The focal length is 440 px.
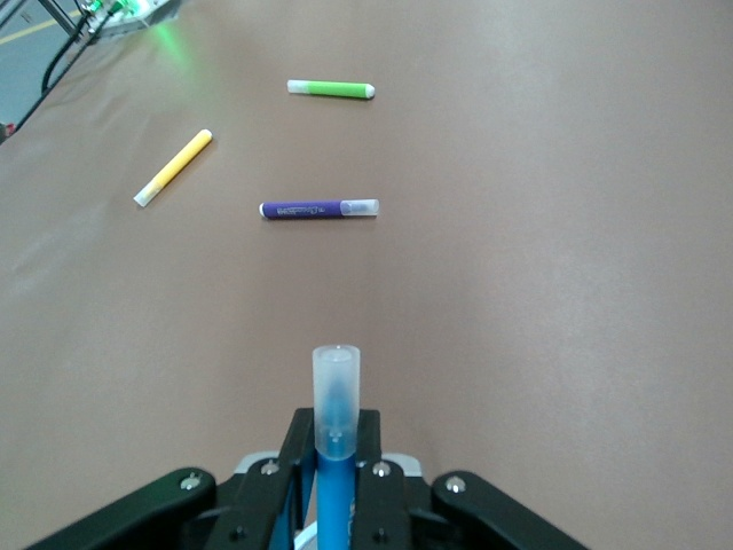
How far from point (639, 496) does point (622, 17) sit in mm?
476

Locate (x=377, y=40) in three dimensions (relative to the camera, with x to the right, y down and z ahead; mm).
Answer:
(11, -319, 596)

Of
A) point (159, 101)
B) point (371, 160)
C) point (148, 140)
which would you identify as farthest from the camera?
point (159, 101)

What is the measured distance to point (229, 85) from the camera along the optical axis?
0.655m

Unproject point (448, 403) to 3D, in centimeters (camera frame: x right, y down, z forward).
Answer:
(5.6, 9.0, 31.5)

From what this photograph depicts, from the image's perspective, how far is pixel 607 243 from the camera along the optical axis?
1.122 ft

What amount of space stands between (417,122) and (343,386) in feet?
1.326

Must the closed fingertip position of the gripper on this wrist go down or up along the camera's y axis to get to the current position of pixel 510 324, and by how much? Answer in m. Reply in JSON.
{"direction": "up", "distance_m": 0.024}

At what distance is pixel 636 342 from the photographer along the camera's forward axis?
11.73 inches

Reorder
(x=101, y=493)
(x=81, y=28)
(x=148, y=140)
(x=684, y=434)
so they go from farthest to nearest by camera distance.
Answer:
(x=81, y=28) > (x=148, y=140) > (x=101, y=493) > (x=684, y=434)

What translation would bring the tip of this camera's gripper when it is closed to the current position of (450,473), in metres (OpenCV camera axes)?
(0.032, -0.009, -0.050)

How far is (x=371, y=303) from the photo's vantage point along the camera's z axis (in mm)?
379

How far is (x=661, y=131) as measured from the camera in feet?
1.252

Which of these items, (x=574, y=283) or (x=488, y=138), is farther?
(x=488, y=138)

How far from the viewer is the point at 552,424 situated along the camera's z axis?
287 mm

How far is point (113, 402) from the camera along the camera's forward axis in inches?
16.02

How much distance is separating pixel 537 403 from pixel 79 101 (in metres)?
0.904

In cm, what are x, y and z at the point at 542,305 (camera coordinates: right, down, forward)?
(13.0, 2.1, 33.2)

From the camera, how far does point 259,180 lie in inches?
20.24

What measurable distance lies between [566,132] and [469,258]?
6.37 inches

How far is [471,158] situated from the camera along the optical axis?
431 mm

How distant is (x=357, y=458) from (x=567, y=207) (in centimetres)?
31.6

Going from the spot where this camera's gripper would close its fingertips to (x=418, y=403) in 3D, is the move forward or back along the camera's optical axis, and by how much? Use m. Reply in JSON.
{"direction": "forward", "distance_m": 0.157}

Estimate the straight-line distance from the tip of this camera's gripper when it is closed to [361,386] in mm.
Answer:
179

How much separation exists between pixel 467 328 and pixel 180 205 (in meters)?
0.383

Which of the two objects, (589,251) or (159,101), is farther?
(159,101)

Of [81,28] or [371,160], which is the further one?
[81,28]
